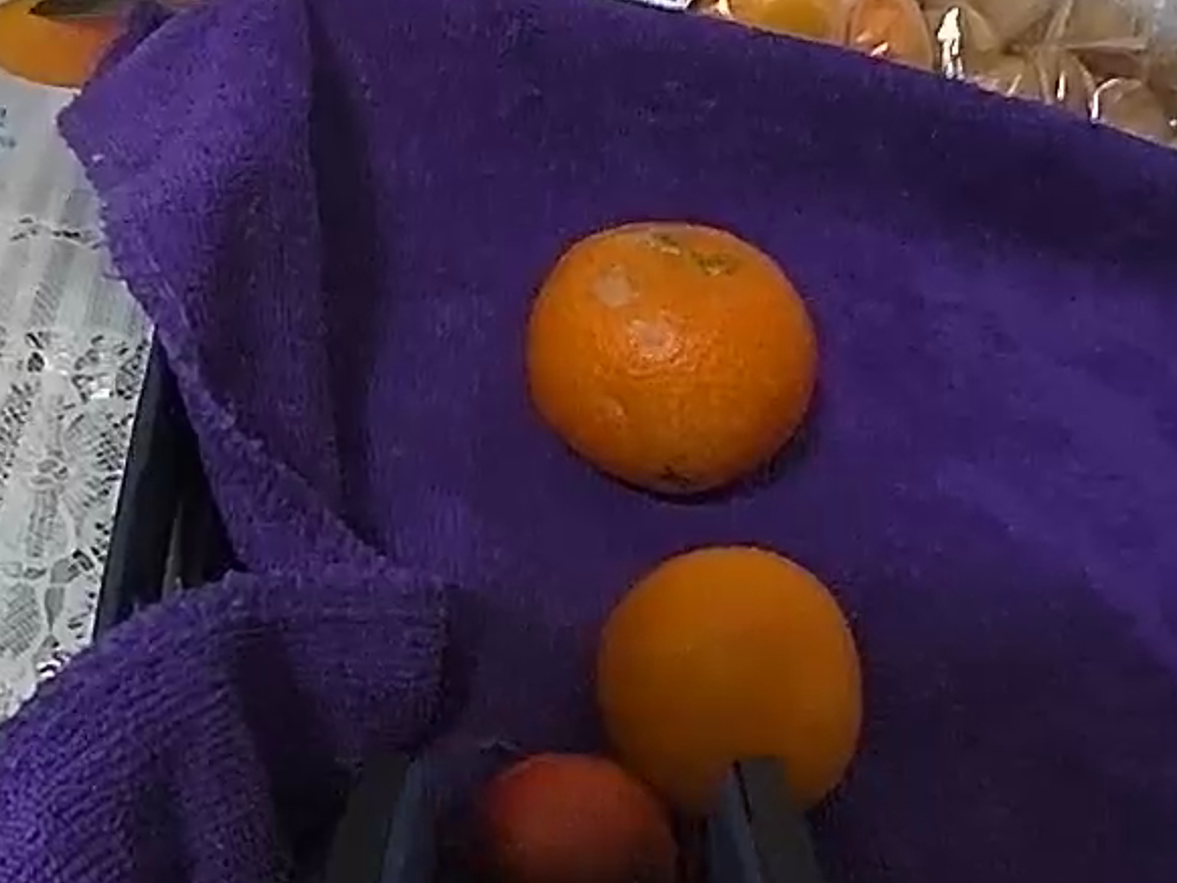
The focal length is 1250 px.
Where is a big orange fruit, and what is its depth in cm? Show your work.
Location: (663, 343)
Opposite edges: (527, 358), (815, 358)
Size in the image = 815 - 527 = 288 px
Actual size ≈ 4.0 cm
Depth = focal length × actual size / size in the image = 1250 × 4.0 / 288 = 17.4 cm
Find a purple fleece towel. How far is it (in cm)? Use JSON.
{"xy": [1123, 470], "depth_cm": 21.8}
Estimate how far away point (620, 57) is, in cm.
21.3
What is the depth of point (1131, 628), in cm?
19.0
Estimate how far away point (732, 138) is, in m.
0.223
